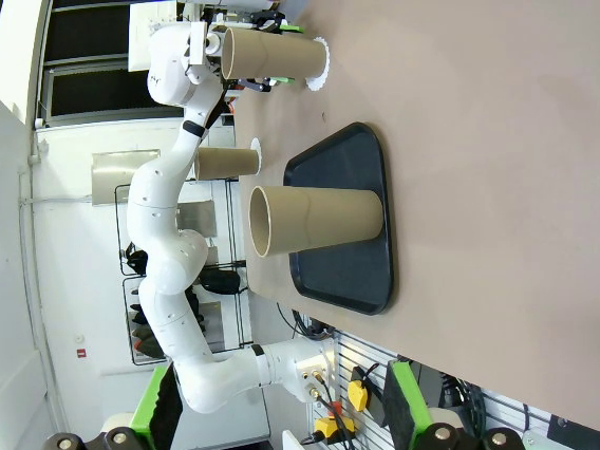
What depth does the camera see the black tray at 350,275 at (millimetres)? Approximately 582 millimetres
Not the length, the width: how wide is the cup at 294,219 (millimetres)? Approximately 71 millimetres
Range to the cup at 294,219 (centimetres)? Approximately 42.9 centimetres
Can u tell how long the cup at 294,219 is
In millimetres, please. Approximately 173 millimetres
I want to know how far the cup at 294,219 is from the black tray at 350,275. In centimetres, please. Approximately 19.3 centimetres
